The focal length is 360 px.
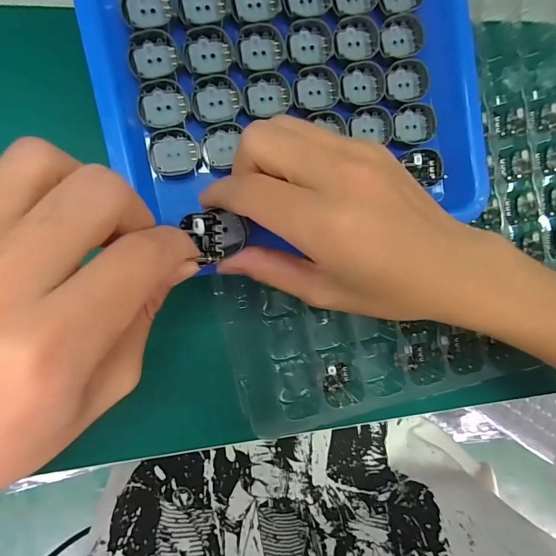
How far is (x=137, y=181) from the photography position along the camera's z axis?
194 millimetres

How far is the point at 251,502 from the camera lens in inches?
11.04

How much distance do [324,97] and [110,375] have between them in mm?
192

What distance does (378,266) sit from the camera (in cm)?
13.9

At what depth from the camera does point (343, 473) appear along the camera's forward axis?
0.317 m

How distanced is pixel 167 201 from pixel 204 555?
0.777ft

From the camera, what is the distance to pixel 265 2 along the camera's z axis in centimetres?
20.9

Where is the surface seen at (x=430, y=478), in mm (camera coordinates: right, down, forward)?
(123, 162, 291)

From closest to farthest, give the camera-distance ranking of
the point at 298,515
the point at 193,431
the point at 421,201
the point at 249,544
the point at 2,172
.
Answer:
the point at 2,172 < the point at 421,201 < the point at 193,431 < the point at 249,544 < the point at 298,515

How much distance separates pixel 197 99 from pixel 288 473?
0.939 feet

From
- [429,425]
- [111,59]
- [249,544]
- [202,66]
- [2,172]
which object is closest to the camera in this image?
[2,172]

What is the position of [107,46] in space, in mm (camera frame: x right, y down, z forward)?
(-86, -117, 183)

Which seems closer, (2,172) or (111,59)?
(2,172)

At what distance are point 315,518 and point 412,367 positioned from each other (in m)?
0.144

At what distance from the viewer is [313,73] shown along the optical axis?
21.7 cm

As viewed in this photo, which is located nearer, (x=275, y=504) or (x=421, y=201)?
(x=421, y=201)

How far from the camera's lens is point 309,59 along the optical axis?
21.6cm

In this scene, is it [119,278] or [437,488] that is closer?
[119,278]

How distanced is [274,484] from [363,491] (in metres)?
0.079

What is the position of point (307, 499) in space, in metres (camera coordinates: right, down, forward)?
(0.025, 0.181, 0.296)

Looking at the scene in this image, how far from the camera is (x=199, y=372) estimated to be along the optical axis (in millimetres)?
243

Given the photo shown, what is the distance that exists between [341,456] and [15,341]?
0.299 meters

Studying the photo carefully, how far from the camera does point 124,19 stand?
7.66 inches
